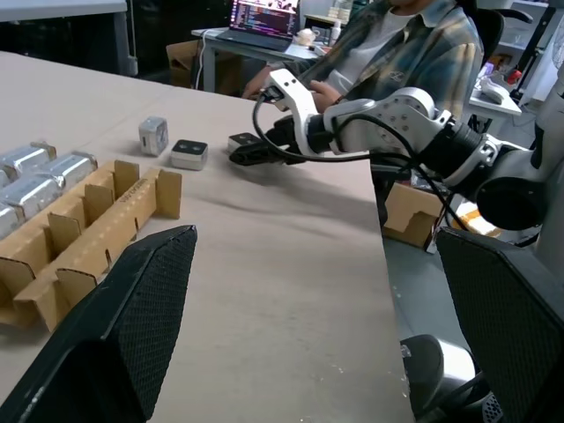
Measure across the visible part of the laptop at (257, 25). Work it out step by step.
Real span ≈ 30.6 cm
Edge pixels: (230, 25), (298, 25)
Apparent span = 298 − 230 = 68 px
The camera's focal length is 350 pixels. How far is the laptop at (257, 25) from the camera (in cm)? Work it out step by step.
Depth = focal length × real span / apparent span = 350 × 30.6 / 68 = 157.5 cm
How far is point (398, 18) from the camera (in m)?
0.890
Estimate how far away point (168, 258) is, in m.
0.081
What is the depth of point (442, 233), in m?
0.098
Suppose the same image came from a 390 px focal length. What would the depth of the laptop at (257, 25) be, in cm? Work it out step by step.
Depth = focal length × real span / apparent span = 390 × 30.6 / 68 = 175.5 cm
